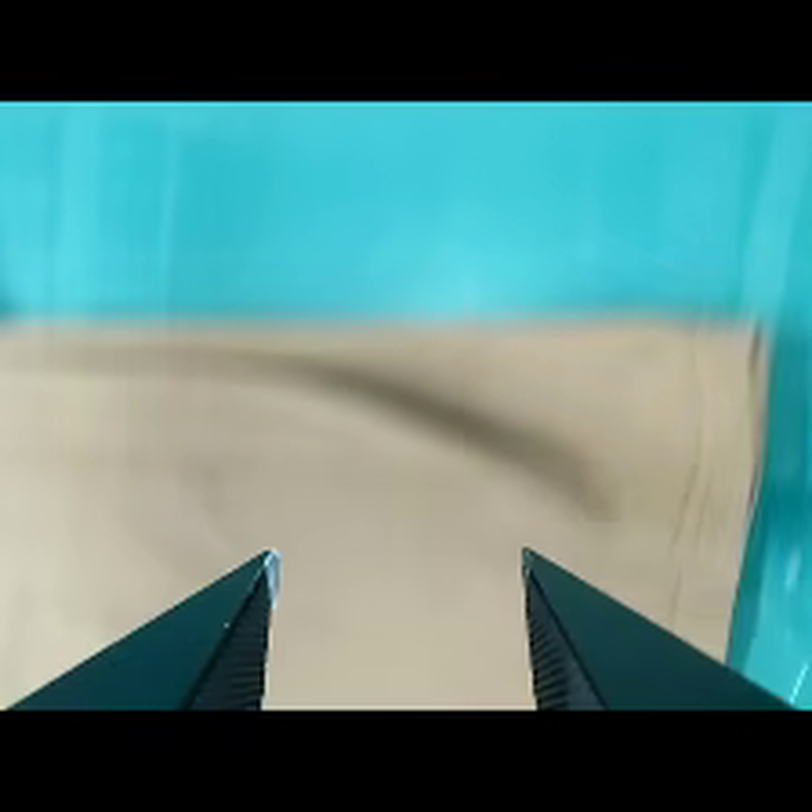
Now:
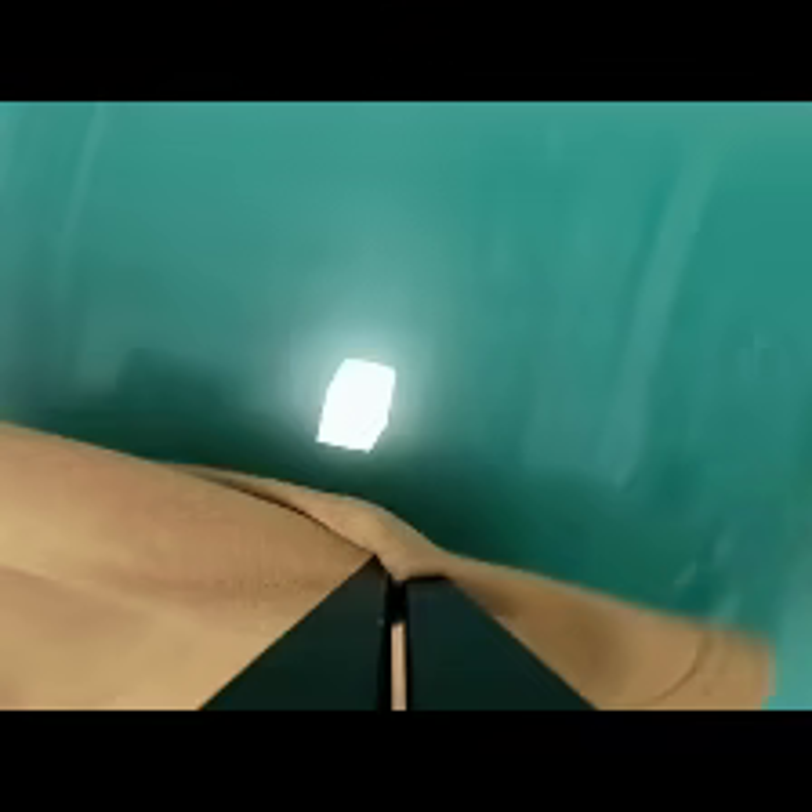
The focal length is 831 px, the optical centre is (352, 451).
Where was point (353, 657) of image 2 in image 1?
on the gripper
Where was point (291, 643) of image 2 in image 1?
on the gripper
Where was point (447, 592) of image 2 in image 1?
on the gripper
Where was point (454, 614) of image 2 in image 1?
on the gripper
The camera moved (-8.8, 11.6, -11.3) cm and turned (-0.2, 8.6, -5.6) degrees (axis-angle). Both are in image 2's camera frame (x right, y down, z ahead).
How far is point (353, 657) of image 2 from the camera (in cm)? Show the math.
Same point in image 1: it moves with the camera, so can't triangulate
Depth by eye ≈ 11.9 cm
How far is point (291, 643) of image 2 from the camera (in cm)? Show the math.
Same point in image 1: it moves with the camera, so can't triangulate
Depth by eye ≈ 12.2 cm
